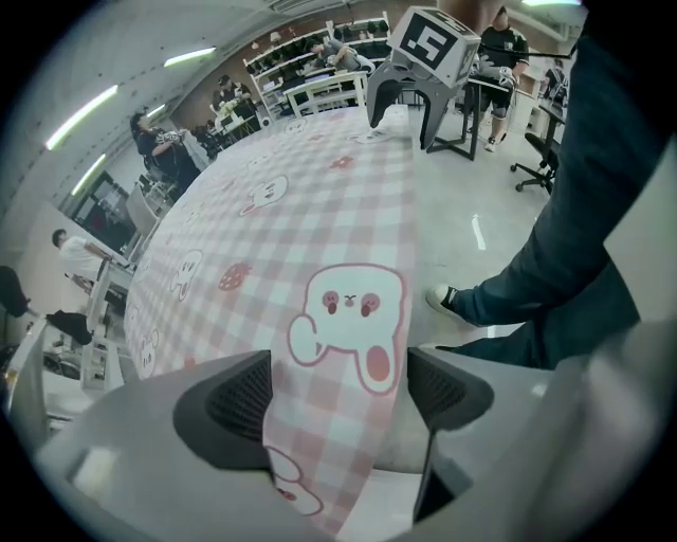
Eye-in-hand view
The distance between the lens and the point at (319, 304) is 118 mm.
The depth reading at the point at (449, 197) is 950 mm.
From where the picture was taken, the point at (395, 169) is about 165 mm away.
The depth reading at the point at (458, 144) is 1204 mm.
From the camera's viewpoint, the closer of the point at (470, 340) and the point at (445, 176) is the point at (470, 340).
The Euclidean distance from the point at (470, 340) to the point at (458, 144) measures 1921 mm.
